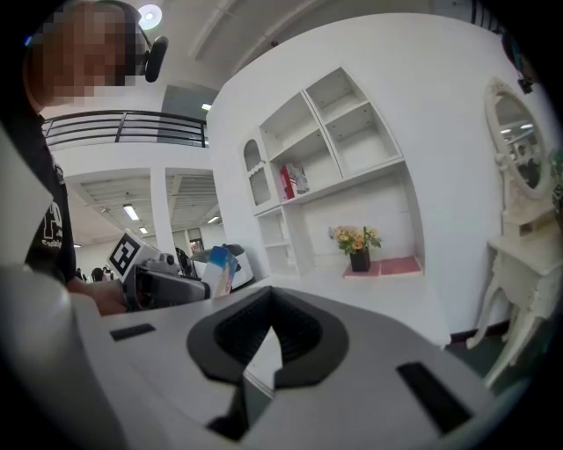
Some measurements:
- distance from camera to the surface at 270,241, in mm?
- Maybe 1089 millimeters.
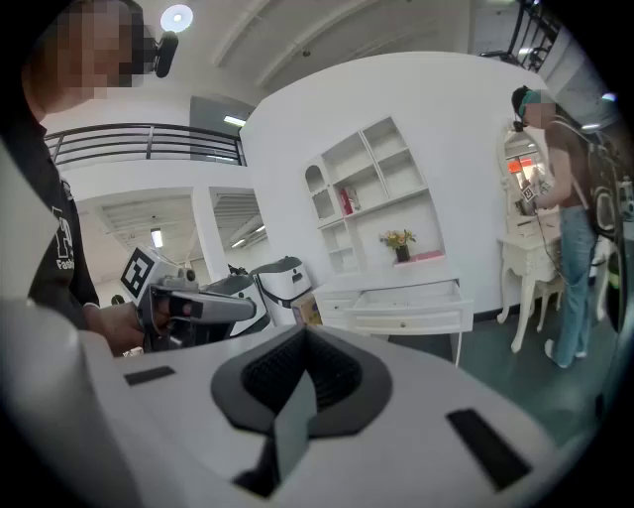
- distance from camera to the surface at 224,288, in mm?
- Maybe 1024 millimeters.
